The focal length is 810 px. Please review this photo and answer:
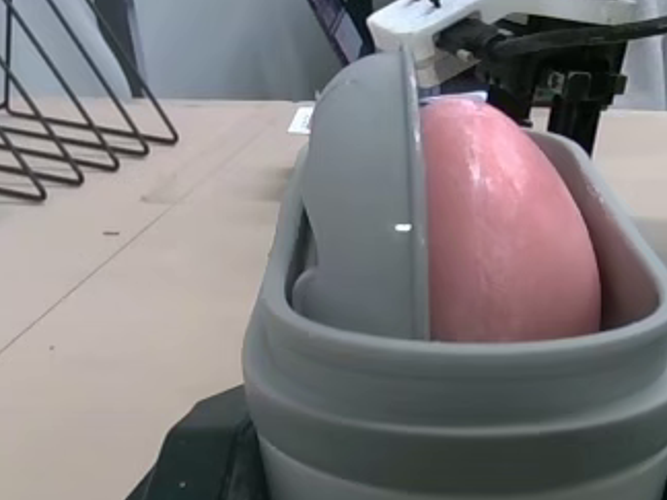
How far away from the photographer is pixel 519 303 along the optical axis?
0.073m

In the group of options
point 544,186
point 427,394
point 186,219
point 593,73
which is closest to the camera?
point 427,394

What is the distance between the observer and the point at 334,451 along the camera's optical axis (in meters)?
0.066

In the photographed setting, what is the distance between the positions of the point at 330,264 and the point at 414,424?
0.064 feet

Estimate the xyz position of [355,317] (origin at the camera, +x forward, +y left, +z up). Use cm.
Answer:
(7.3, -0.2, -0.6)

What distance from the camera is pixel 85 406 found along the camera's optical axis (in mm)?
300

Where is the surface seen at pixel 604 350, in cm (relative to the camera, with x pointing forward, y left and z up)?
(6.1, -2.1, -0.8)

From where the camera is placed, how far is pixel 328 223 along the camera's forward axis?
0.255ft

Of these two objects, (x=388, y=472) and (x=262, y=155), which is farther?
(x=262, y=155)

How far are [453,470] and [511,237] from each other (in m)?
0.024

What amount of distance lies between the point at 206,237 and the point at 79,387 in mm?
134

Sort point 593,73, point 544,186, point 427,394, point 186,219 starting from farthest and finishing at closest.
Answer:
point 186,219, point 593,73, point 544,186, point 427,394

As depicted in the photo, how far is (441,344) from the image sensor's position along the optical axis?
61mm

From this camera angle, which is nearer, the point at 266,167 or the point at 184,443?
the point at 184,443

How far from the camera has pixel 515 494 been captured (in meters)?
0.063

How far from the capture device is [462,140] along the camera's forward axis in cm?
8.3

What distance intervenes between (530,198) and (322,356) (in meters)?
0.029

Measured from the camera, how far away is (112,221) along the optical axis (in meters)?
0.455

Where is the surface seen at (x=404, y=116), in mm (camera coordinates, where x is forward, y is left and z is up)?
(81, -7, 13)

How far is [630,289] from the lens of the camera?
76 mm

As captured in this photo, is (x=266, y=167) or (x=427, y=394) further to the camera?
(x=266, y=167)
